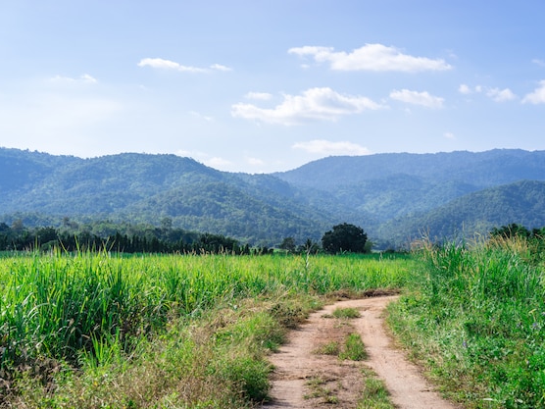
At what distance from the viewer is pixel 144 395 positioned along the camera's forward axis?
19.8 ft

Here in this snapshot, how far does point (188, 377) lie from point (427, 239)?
11439mm

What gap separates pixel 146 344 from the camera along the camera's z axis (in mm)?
8162

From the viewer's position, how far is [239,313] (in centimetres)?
1163

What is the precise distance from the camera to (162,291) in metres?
12.1

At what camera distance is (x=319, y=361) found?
30.2 ft

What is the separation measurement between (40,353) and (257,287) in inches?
343

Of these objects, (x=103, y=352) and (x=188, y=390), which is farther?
(x=103, y=352)

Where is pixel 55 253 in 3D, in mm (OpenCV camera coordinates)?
(-3941, 891, 10587)

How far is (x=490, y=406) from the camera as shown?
6.58 meters

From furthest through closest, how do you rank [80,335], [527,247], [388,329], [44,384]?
1. [527,247]
2. [388,329]
3. [80,335]
4. [44,384]

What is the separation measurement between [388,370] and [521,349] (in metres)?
2.02

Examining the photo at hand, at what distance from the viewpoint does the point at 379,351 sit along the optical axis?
33.4ft

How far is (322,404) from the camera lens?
6.94 m

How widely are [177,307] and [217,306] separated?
809 millimetres

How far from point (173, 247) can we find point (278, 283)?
31.6 metres

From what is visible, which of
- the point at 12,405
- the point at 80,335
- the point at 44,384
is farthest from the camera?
the point at 80,335

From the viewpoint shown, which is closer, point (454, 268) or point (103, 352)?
point (103, 352)

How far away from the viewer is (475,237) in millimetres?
16137

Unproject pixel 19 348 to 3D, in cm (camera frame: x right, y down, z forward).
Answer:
(-309, 176, 712)

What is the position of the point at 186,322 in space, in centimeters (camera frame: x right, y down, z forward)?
(-148, 203, 1004)

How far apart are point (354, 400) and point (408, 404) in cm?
65

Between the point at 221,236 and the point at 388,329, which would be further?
the point at 221,236
